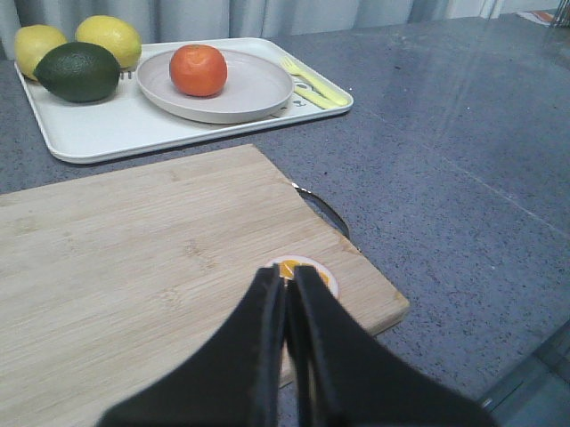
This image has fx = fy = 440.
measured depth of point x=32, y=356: 252 mm
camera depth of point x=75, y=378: 245 mm
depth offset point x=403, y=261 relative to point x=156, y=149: -77 mm
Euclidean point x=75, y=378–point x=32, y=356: 30 mm
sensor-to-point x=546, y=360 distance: 327 mm
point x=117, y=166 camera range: 430 mm
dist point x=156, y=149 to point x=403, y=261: 269 mm
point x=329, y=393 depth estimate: 65 mm
